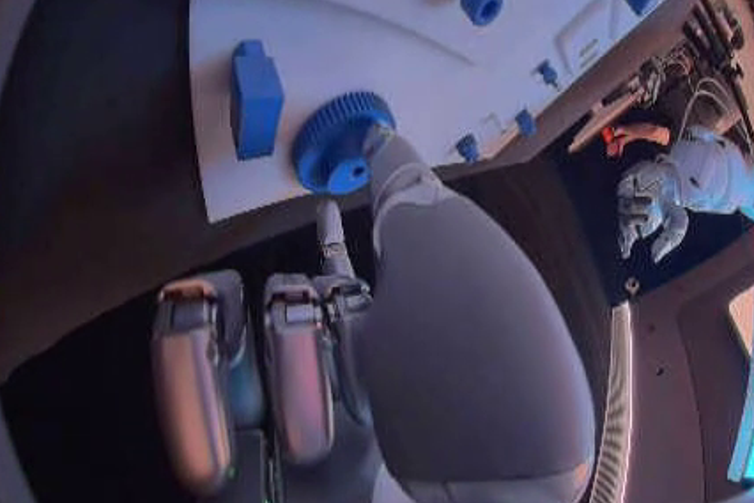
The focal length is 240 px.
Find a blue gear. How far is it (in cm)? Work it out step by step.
Location: (344, 140)
Edge pixels: (314, 193), (365, 90)
Apparent size = √((365 − 314)² + (193 − 90)²) = 115 px
True size ≈ 5.4 cm
Distance = focal length × true size ÷ apparent size = 240 × 5.4 ÷ 115 = 11.3 cm
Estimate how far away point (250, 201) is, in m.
0.131
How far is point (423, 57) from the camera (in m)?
0.107
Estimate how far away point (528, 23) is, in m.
0.107
